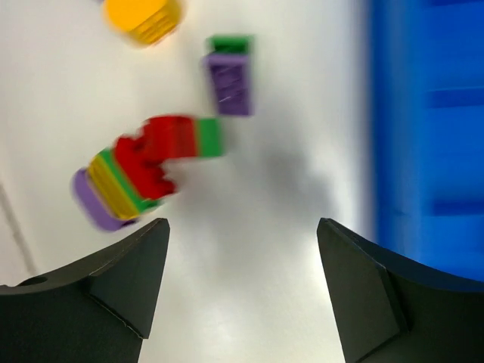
Determine whether the purple brick at (229, 68) is narrower than 1 cm. (Y/N) N
